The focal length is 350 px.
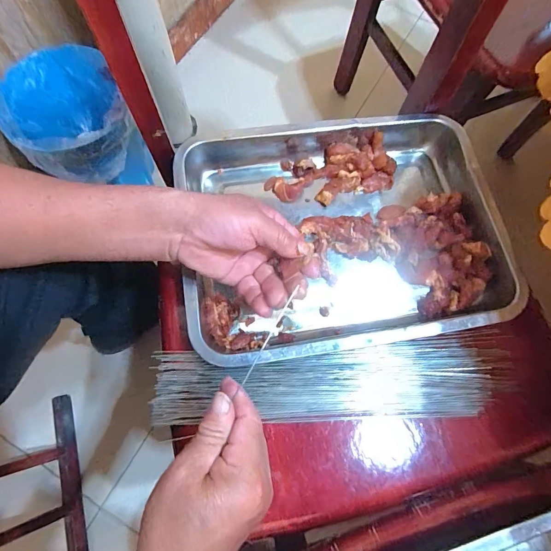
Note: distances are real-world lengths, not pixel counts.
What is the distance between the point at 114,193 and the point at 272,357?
198 millimetres

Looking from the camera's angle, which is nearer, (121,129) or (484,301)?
(484,301)

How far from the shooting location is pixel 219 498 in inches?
8.21

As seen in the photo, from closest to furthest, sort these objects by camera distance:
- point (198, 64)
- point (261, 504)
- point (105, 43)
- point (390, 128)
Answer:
1. point (261, 504)
2. point (105, 43)
3. point (390, 128)
4. point (198, 64)

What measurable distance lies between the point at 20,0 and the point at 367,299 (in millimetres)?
790

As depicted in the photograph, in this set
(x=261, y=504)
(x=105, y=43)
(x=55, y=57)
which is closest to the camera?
(x=261, y=504)

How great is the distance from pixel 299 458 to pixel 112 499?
54.5 cm

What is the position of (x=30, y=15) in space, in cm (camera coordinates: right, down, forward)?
(-44.3, -47.0, 62.9)

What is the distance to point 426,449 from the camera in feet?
1.145

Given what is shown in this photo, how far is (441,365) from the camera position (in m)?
0.365

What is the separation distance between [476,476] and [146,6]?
84.3 cm

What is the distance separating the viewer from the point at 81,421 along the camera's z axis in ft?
2.320

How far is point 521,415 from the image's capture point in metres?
0.373

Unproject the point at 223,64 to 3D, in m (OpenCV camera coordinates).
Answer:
(-0.163, -0.656, 1.082)

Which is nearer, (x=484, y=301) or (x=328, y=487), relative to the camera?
(x=328, y=487)

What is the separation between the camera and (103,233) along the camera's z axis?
10.89 inches

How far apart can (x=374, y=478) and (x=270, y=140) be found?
379mm

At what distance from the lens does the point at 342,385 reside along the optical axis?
35.2 cm

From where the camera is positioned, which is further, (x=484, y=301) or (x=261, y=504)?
(x=484, y=301)

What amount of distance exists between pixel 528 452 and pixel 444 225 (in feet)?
0.852

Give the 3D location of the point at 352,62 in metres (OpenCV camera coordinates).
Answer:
(0.227, -0.629, 1.030)

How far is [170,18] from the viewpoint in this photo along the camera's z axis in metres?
0.964

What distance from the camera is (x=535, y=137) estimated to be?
987 millimetres
